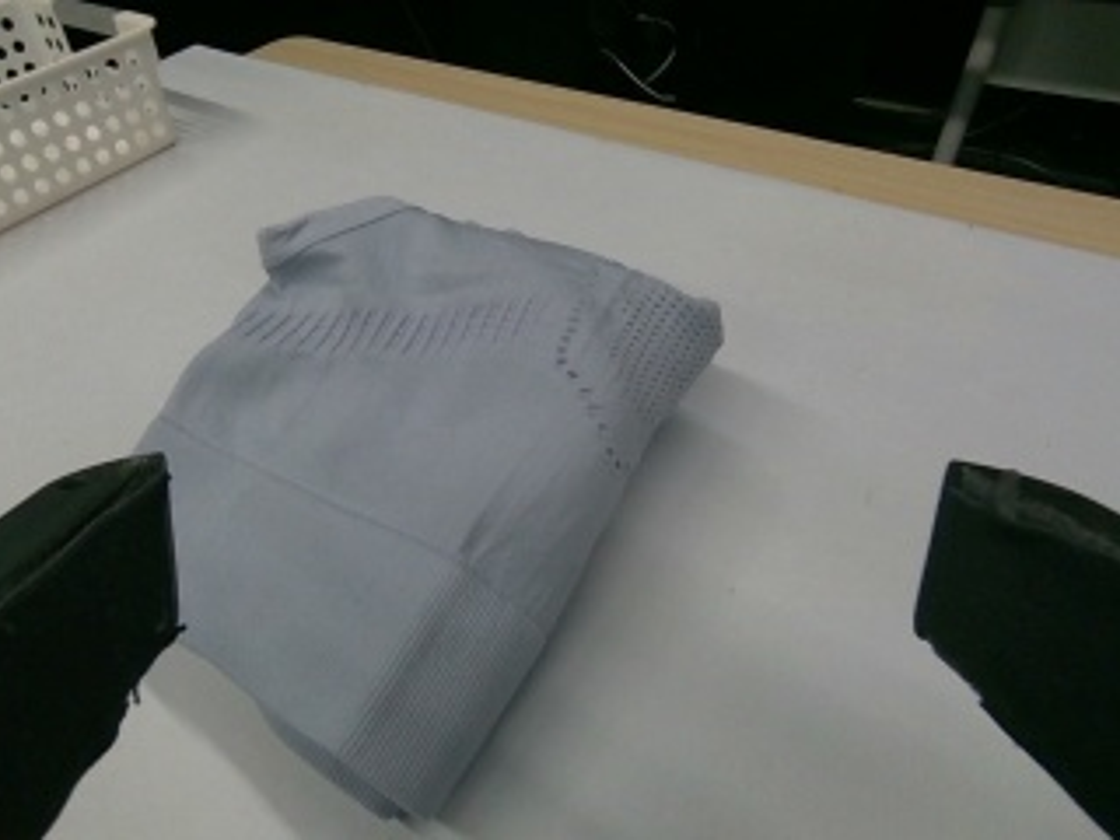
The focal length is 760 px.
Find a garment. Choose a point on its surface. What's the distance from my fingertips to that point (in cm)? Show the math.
Where the fingertips would meet: pixel (527, 478), depth: about 11.2 cm
Garment: pixel (421, 407), depth: about 23.7 cm
Forward = object depth - fingertip depth = 23.7 - 11.2 = 12.5 cm
Right of the fingertips: about -2.3 cm
Down from the fingertips: about -1.3 cm
Straight-line distance = sqrt(forward^2 + right^2 + down^2) = sqrt(12.5^2 + (-2.3)^2 + (-1.3)^2) = 12.8 cm
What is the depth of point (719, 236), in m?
0.358
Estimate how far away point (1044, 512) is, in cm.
7.3
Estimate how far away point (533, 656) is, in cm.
20.3
